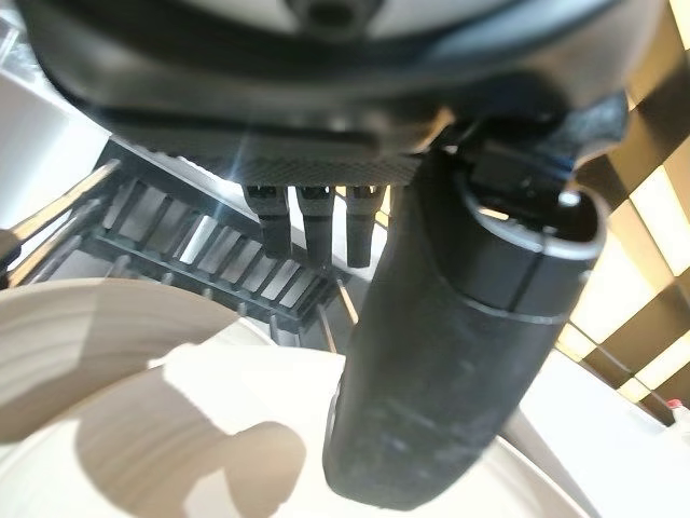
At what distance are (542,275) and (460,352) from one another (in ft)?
0.06

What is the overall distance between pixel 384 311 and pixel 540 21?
0.05 m

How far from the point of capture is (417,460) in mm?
76

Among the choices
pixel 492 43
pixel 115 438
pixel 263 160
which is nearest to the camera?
pixel 492 43

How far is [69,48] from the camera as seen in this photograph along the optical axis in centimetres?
4.5

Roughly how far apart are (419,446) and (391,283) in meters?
0.04

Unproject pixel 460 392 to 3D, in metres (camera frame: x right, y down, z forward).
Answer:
(0.020, 0.023, 0.064)

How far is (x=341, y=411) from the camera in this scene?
84 mm

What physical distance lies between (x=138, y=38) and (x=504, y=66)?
0.160 feet

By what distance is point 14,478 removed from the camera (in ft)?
0.31

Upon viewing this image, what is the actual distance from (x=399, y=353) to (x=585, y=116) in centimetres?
5.1

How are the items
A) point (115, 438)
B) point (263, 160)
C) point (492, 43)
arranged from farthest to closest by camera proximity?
point (115, 438) > point (263, 160) > point (492, 43)

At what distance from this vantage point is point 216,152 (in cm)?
6.6

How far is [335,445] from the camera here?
0.09m

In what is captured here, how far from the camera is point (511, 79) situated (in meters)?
0.05

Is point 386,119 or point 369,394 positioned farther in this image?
point 369,394

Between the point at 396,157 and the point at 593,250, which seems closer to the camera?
the point at 593,250

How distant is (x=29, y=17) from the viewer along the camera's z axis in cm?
4.3

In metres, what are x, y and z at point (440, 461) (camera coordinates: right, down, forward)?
(0.018, 0.043, 0.075)

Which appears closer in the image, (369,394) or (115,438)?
(369,394)

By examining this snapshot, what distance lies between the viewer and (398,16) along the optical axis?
0.135 feet

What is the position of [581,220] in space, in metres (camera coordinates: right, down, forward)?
(0.036, -0.008, 0.053)

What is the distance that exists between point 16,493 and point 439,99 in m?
0.15
